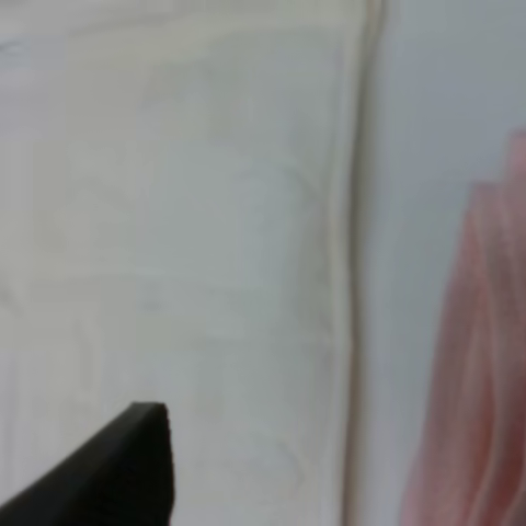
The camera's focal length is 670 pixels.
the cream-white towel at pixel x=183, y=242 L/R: left
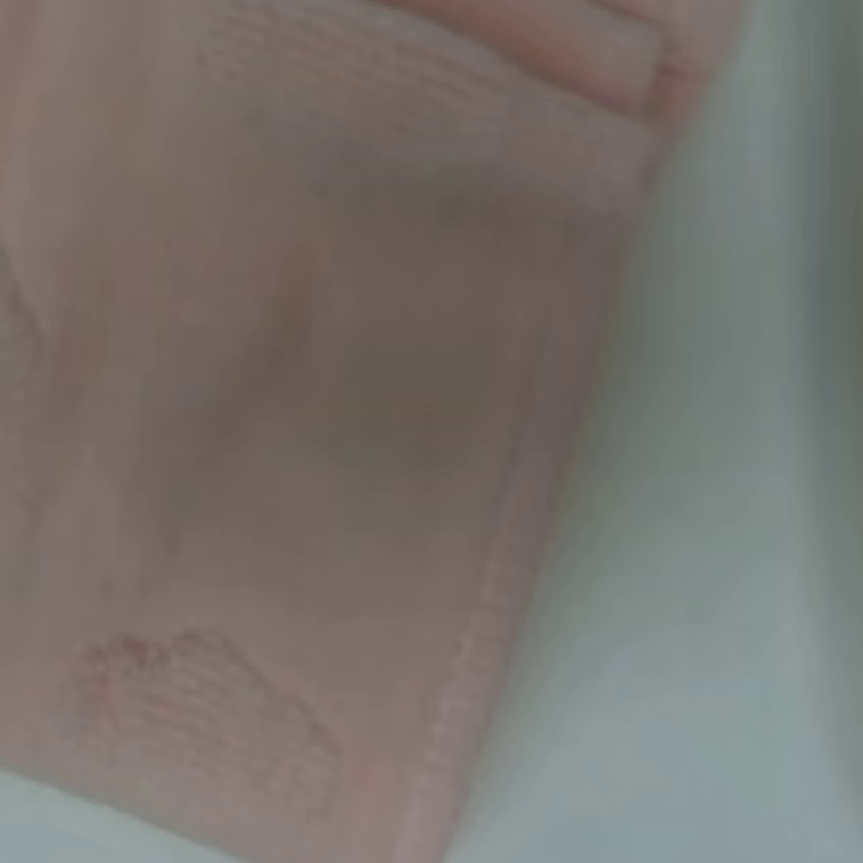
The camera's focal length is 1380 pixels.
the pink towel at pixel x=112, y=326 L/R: left
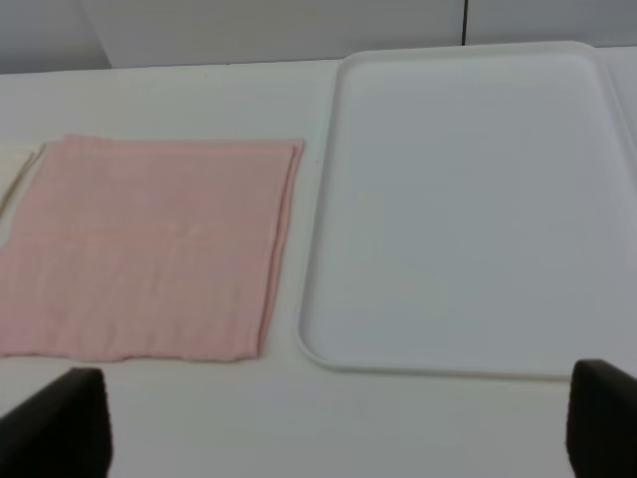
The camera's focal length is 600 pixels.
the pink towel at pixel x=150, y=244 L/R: left
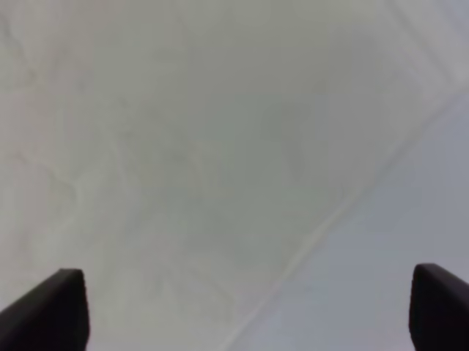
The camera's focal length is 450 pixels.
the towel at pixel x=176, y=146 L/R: left
